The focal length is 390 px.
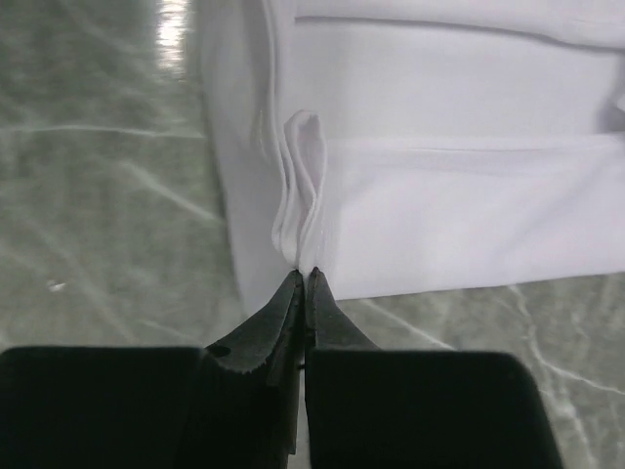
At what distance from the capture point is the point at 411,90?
8.71 inches

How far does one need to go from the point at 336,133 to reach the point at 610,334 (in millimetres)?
250

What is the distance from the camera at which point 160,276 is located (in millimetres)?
227

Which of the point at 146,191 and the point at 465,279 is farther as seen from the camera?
the point at 465,279

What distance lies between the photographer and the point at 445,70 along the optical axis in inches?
8.72

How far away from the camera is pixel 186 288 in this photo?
23.0 cm

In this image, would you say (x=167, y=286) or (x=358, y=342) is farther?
(x=167, y=286)

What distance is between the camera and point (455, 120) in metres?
0.23

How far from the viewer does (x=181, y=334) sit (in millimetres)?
236

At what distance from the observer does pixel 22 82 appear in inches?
7.70

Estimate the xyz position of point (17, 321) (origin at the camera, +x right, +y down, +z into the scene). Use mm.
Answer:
(-177, 52, 222)

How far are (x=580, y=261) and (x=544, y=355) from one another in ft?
0.24

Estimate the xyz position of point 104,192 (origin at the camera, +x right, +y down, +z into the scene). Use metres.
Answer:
(-0.120, -0.022, 0.212)

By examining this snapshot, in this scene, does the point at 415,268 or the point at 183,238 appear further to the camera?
the point at 415,268

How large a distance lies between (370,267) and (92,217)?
165 mm

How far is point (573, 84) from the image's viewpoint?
0.23 m

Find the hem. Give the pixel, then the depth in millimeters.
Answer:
[301,209], 166 millimeters

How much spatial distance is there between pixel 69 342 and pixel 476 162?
270 mm
